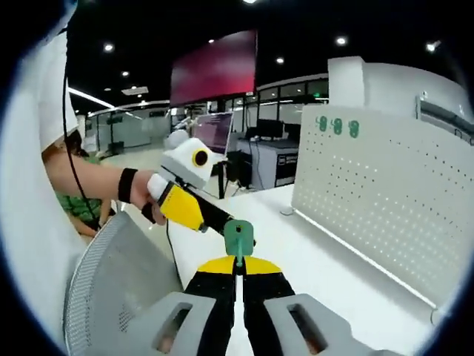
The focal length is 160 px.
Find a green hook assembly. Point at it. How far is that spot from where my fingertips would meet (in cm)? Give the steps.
Where the fingertips would meet: pixel (252, 247), depth ≈ 12.8 cm
Green hook assembly: pixel (238, 239), depth ≈ 12.6 cm
Forward = object depth - fingertip depth = 12.6 - 12.8 = -0.2 cm
Right of the fingertips ≈ -1.2 cm
Down from the fingertips ≈ -0.8 cm
Total distance = sqrt(forward^2 + right^2 + down^2) = sqrt((-0.2)^2 + (-1.2)^2 + (-0.8)^2) = 1.5 cm
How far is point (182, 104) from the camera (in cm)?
78.4
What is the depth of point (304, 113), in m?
0.435
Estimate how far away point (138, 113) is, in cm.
437.5
